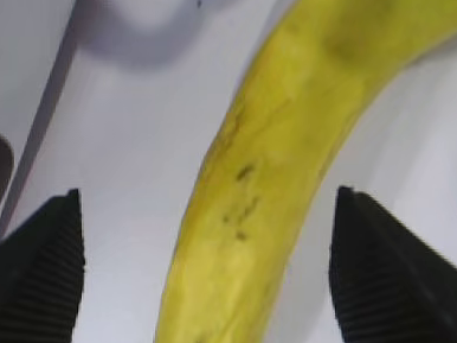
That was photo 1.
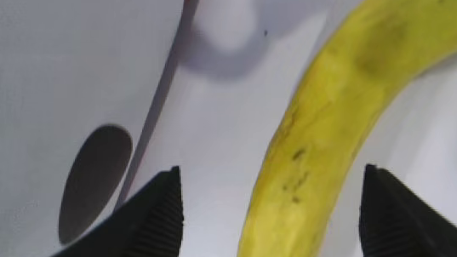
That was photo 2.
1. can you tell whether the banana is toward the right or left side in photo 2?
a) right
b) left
a
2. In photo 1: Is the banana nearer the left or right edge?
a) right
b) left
a
